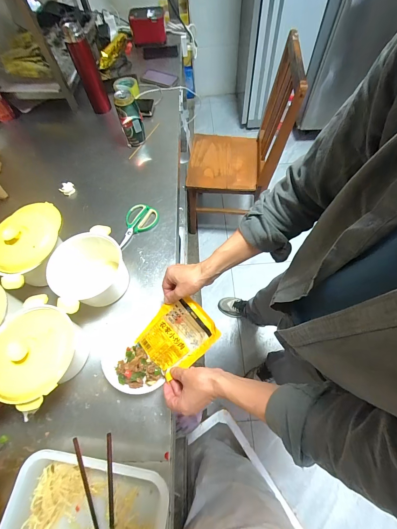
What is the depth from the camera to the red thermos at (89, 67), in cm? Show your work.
Edges: (67, 20), (106, 113)
True span across the line of sight ≈ 36.7 cm
Apparent span = √((106 − 67)² + (113 − 20)²) = 101 px
Focal length ≈ 250 px
Distance = focal length × true span ÷ apparent span = 250 × 36.7 ÷ 101 = 90.8 cm
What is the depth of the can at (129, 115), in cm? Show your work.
Edges: (121, 89), (138, 146)
True span across the line of sight ≈ 20.4 cm
Apparent span = √((138 − 121)² + (146 − 89)²) = 59 px
Distance = focal length × true span ÷ apparent span = 250 × 20.4 ÷ 59 = 86.4 cm
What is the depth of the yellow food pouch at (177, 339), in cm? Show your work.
Edges: (149, 359), (205, 312)
True span across the line of sight ≈ 15.9 cm
Apparent span = √((205 − 149)² + (359 − 312)²) = 73 px
Distance = focal length × true span ÷ apparent span = 250 × 15.9 ÷ 73 = 54.5 cm
